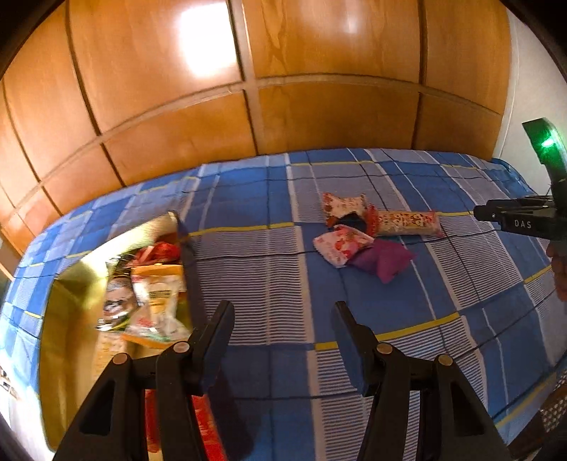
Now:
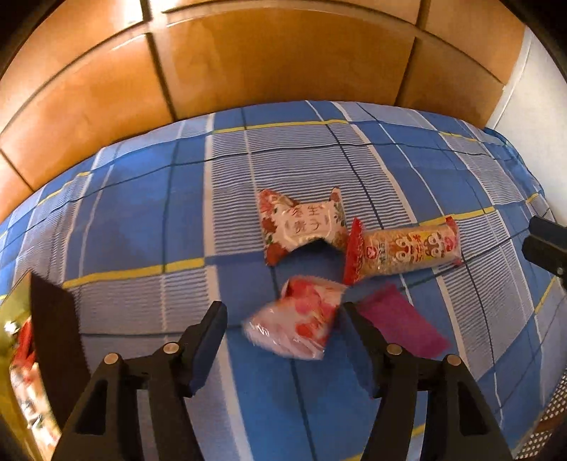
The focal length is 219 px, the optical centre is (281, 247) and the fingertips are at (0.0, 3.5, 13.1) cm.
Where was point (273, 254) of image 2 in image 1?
[330, 221]
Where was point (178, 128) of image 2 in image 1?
[265, 160]
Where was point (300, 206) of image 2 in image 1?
[344, 198]
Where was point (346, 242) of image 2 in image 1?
[367, 216]
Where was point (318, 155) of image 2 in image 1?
[354, 180]
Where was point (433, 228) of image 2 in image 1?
[418, 212]
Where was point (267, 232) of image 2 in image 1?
[327, 212]
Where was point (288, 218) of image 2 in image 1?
[338, 203]
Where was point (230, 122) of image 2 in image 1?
[300, 159]
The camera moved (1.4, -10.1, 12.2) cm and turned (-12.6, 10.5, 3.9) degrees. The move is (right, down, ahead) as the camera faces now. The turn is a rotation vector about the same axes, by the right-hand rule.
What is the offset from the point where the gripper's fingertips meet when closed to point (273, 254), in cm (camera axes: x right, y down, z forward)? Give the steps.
Same point in image 1: (330, 221)
Lens distortion: small
With the camera's turn undone = (330, 221) rotated by (12.6, -10.5, -3.9) degrees = (287, 169)
Disparity in y = 169 - 254 = -85 px
Pixels from centre = 169 - 247 = -78 px
Depth = (focal length * move down - pixels from centre * move ahead) / disparity = (219 * (-10.1) - (-78) * 12.2) / (-85) = (-2211.9 - (-951.6)) / (-85) = -1260.3 / (-85) = 14.8 cm
Right of the camera = (x - centre x) * depth / focal length = (273 - 281) * 14.8 / 219 = -0.5 cm
Down from the camera = (y - centre y) * depth / focal length = (254 - 247) * 14.8 / 219 = 0.5 cm
From the fingertips = (right, down, depth) - fingertips = (-0.5, 0.5, 14.8) - (0.0, 3.5, 13.1) = (-0.5, -3.0, 1.7) cm
Between the fingers? no
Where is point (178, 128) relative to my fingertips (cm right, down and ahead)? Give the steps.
Same point in image 1: (265, 160)
Lens distortion: too large to triangulate
Depth ~ 22.3 cm
Right of the camera ~ -13.0 cm
Down from the camera ~ -15.0 cm
From the fingertips = (right, down, depth) - fingertips = (-13.0, -15.0, 22.3) - (0.0, 3.5, 13.1) = (-13.0, -18.5, 9.2) cm
Between the fingers? no
